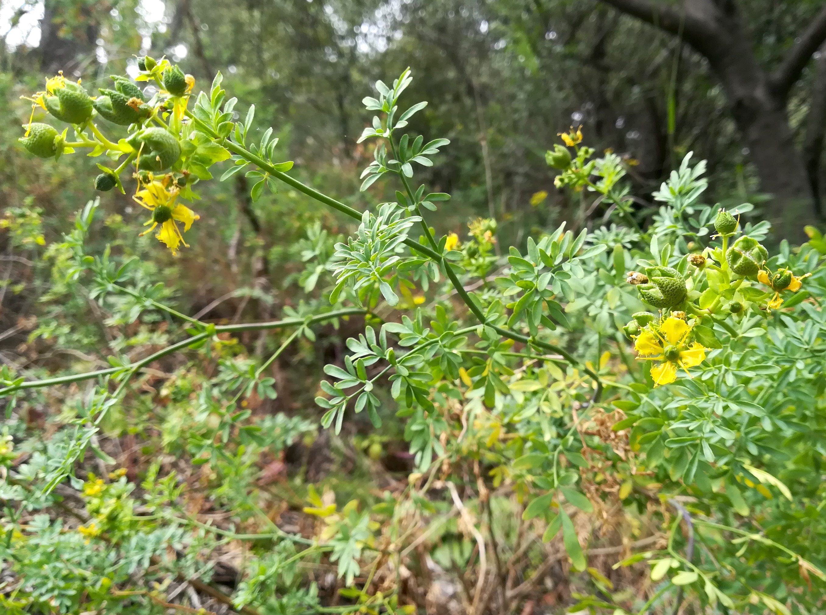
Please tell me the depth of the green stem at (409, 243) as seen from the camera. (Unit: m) 0.105 metres
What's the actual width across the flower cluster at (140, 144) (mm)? 36 millimetres
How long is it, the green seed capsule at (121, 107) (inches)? 0.4 inches
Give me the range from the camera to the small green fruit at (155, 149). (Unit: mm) 99 millimetres
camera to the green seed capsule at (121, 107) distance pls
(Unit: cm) 10.1 centimetres
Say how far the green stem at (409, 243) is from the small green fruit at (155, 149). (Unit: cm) 5.1 centimetres
